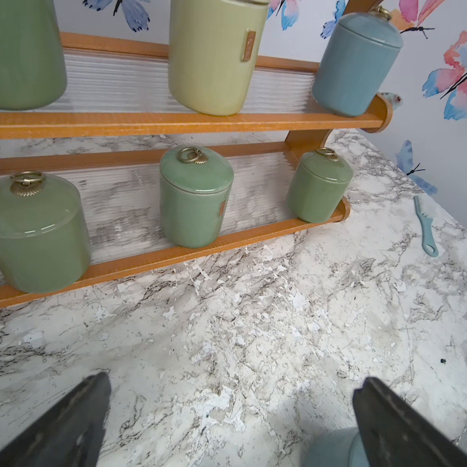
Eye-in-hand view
Q: Would the gripper be moving away from the pale blue canister at x=364, y=44 if it traveled left?
A: Yep
Q: Hey, can you tell whether the sage green canister at x=25, y=213 is left or right of the gripper in this picture?
A: left
Q: I need the image direction: is the pale blue canister at x=364, y=44 up or down from the sage green canister at x=25, y=213 in this shot?
A: up
Q: Quick check: if the gripper pushes 7 centimetres straight ahead, do the fingertips go beyond the sage green canister at x=25, y=213?
A: Nope
